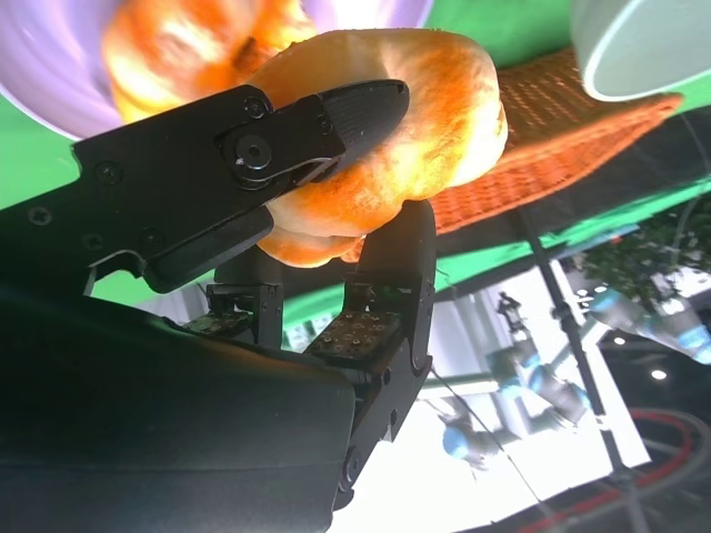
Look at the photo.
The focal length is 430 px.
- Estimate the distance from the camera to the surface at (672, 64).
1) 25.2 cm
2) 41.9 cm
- 1)
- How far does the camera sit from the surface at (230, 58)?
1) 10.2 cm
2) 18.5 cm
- 2)
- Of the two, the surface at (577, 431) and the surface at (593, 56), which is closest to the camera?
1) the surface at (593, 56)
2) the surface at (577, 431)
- 1)
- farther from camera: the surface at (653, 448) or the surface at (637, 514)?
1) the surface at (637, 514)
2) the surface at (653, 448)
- 2)
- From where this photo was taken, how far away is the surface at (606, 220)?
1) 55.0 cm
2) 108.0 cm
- 2)
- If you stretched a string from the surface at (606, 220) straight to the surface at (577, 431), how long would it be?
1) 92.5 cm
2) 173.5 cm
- 1)
